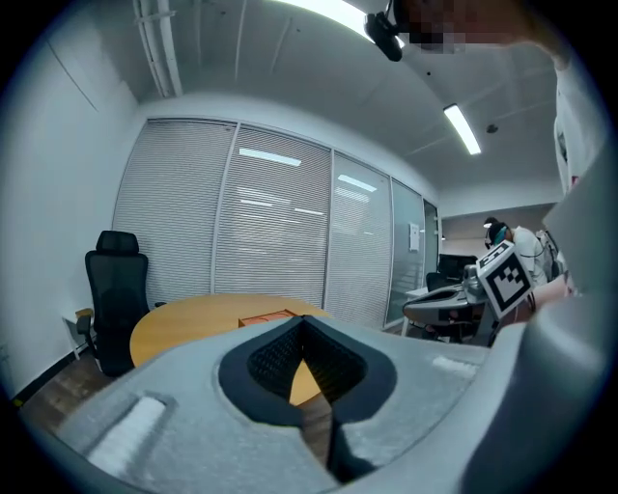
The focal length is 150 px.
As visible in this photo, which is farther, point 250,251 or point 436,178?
point 436,178

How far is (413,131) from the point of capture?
6.904 ft

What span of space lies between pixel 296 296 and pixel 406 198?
2428mm

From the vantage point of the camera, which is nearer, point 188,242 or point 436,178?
point 188,242

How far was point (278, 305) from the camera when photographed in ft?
3.109

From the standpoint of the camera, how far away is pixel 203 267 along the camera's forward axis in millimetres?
1092

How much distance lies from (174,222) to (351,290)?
77.30 inches

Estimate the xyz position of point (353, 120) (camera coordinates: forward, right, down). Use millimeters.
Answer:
(1800, 710, -1944)

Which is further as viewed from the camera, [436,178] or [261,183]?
[436,178]

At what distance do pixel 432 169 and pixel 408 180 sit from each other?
155.4 cm

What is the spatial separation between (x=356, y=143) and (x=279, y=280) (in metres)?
2.110

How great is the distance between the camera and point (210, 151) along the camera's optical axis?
1.100 meters

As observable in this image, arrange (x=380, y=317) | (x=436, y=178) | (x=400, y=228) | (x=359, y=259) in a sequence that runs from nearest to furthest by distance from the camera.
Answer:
(x=359, y=259) → (x=380, y=317) → (x=400, y=228) → (x=436, y=178)

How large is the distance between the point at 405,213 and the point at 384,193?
0.592 meters

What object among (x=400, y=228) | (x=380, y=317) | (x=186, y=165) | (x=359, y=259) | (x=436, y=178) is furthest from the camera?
(x=436, y=178)

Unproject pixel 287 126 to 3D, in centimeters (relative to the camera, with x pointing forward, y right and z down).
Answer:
(140.1, -24.0, -136.4)

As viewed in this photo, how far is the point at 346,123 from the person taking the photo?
1.740 m

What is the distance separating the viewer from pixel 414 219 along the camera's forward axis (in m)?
2.321

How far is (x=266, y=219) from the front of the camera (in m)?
1.316

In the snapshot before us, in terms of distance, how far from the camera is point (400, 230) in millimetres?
2110

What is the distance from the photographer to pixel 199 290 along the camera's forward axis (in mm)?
1070

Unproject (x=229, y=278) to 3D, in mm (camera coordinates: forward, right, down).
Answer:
(1172, -692, 295)

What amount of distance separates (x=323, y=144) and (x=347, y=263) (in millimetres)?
1469
